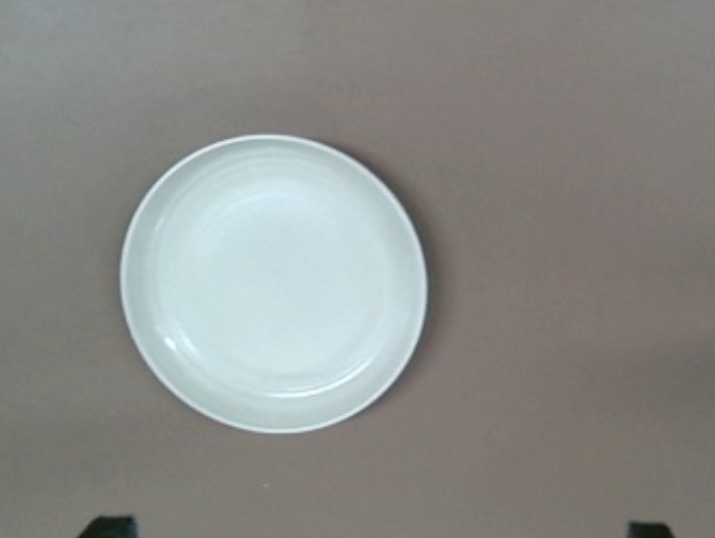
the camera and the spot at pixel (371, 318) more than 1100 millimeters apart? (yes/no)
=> no
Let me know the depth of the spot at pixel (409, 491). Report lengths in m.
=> 0.590
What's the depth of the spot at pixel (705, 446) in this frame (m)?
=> 0.554
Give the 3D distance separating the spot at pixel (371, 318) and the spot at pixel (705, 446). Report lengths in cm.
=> 24.7
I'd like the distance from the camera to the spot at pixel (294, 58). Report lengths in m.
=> 0.534
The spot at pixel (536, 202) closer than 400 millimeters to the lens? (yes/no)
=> no
